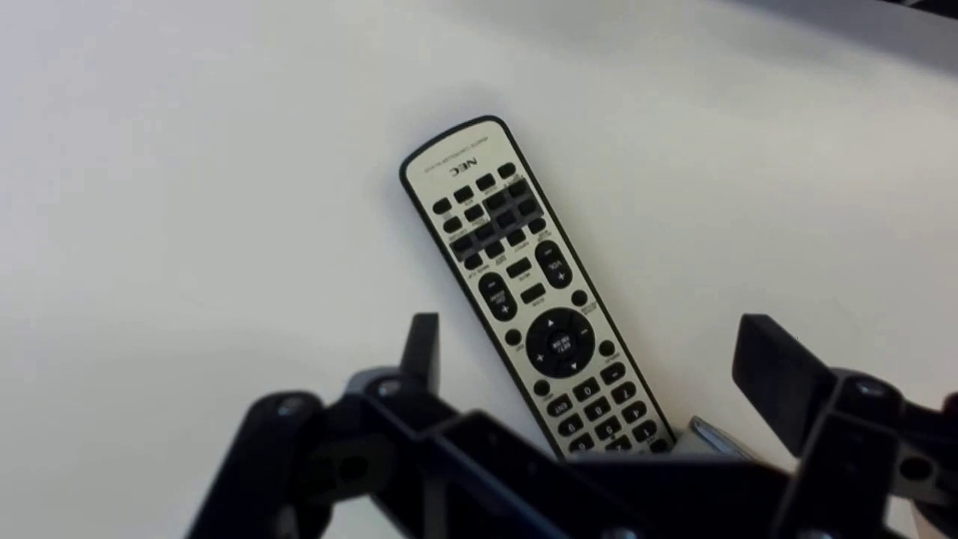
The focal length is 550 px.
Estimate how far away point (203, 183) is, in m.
0.249
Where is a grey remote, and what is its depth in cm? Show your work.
Pixel: (470, 184)
Edges: (486, 330), (586, 274)
Size in the image = √((586 - 486)² + (330 - 274)²) = 115 px
True size ≈ 5.1 cm
Depth = focal length × true size / size in the image = 550 × 5.1 / 115 = 24.4 cm
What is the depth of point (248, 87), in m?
0.247
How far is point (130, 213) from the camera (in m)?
0.249
